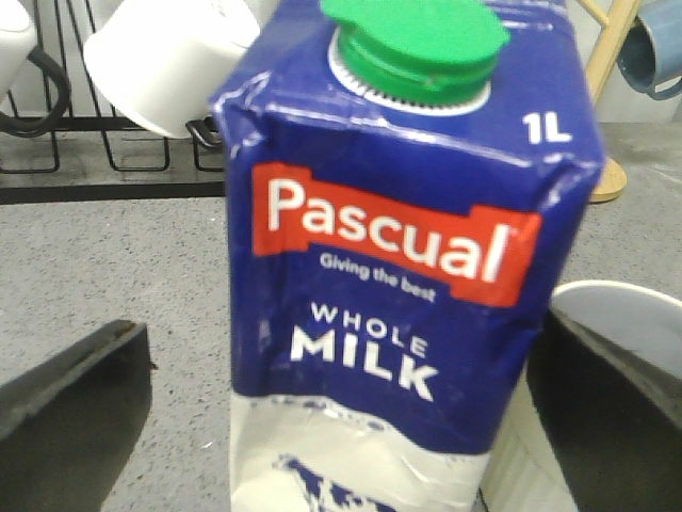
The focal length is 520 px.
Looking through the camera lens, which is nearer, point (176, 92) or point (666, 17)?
point (176, 92)

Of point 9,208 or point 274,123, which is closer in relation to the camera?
point 274,123

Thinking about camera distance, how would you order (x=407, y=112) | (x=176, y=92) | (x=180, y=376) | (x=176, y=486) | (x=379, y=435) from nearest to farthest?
(x=407, y=112) < (x=379, y=435) < (x=176, y=486) < (x=180, y=376) < (x=176, y=92)

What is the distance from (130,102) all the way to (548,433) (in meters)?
0.335

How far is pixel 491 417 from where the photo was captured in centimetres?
9.2

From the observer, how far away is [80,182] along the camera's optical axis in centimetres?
40.9

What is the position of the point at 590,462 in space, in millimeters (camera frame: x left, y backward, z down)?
(-38, -80, 35)

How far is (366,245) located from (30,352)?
0.266m

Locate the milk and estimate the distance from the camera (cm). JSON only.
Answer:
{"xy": [405, 268], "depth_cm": 8.1}

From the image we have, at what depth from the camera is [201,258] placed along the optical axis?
0.357 meters

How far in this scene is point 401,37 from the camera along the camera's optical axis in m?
0.073

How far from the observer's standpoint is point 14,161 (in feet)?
1.380

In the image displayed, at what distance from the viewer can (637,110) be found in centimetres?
69.7

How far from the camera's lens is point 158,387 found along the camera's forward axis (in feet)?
0.882

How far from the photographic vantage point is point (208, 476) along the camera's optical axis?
23.4 centimetres

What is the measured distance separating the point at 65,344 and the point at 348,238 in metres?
0.261

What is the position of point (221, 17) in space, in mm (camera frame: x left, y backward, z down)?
(75, -326, -133)
